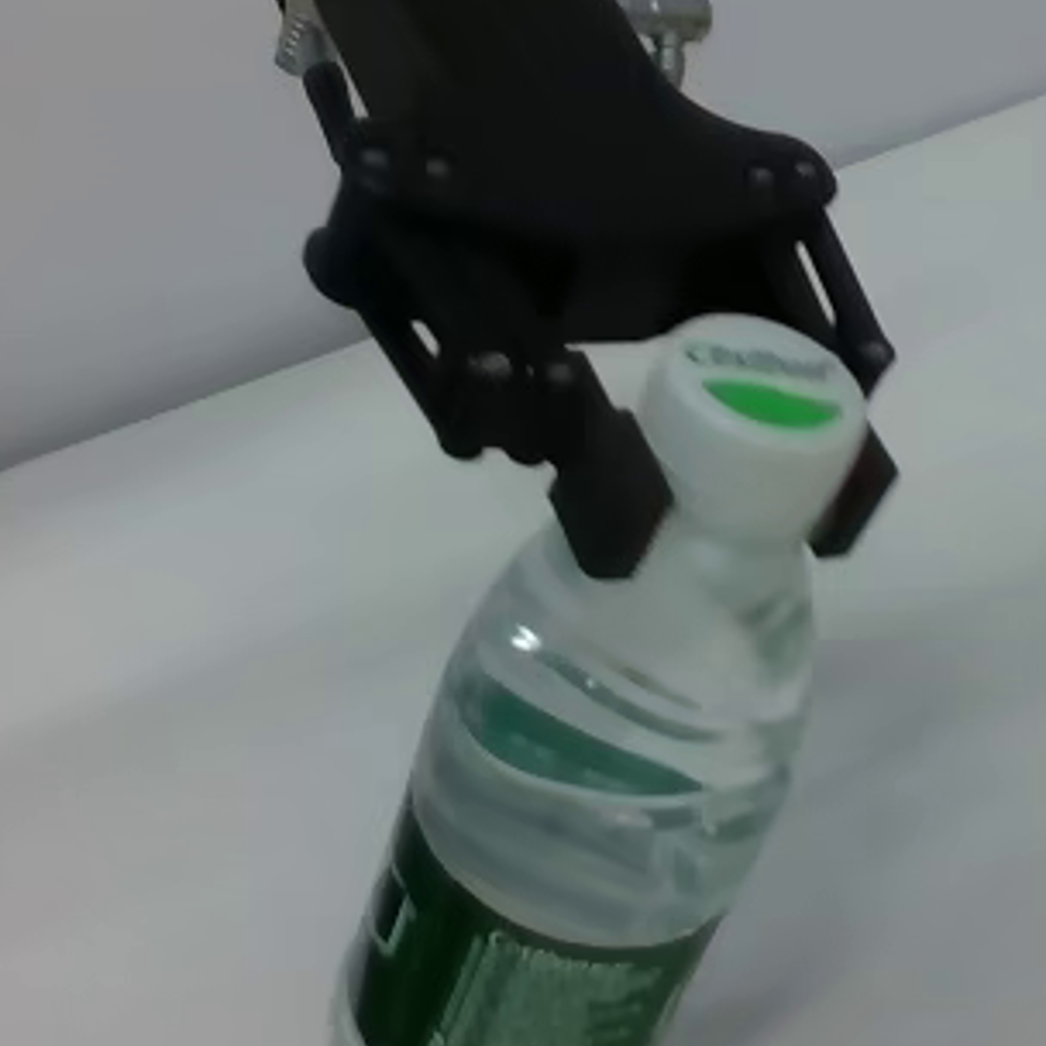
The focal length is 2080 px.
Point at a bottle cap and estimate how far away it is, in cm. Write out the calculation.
Location: (751, 407)
Opposite edges: (652, 381), (845, 478)
Size in pixels = √((845 − 652)² + (478 − 381)²) = 216 px
Actual size ≈ 3.3 cm
Depth = focal length × actual size / size in pixels = 2080 × 3.3 / 216 = 31.8 cm
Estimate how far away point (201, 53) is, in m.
0.824
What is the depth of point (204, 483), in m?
0.768
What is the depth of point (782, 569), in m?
0.323
